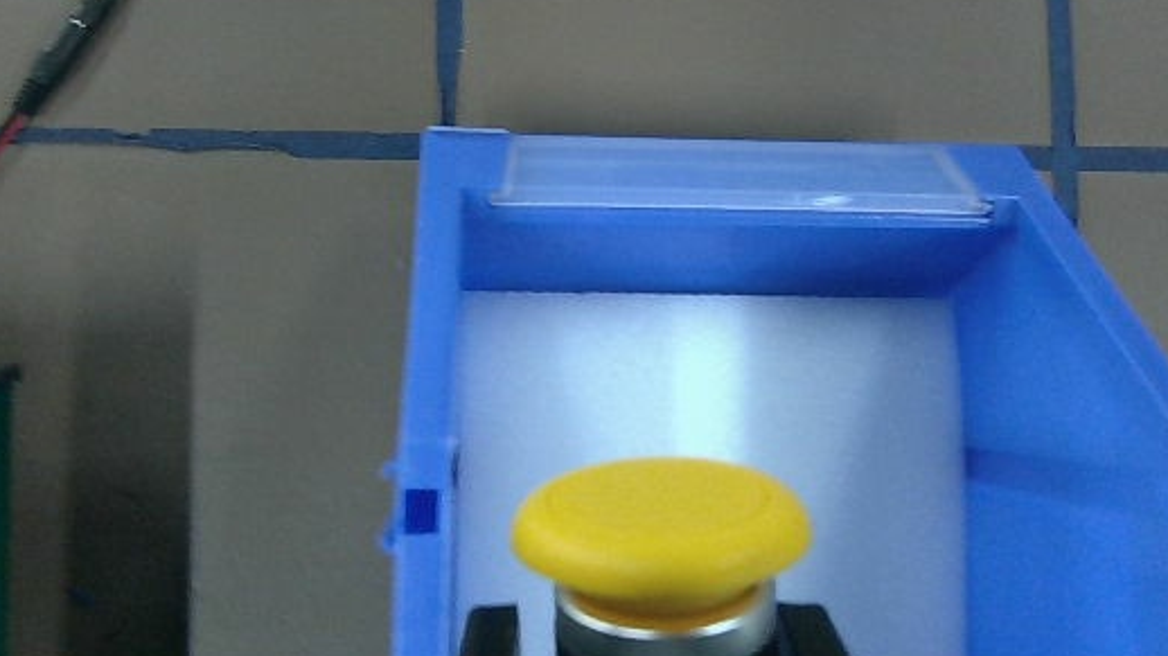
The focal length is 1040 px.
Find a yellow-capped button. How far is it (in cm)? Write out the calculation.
Location: (657, 539)
Edge pixels: (523, 557), (809, 521)
Size in pixels = √((809 - 523)² + (557 - 521)²) = 288 px
Physical size ≈ 3.9 cm
Distance = focal length · physical size / size in pixels = 1040 · 3.9 / 288 = 14.1 cm
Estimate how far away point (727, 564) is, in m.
0.132
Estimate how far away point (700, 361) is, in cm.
35.7
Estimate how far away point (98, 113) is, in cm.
37.0
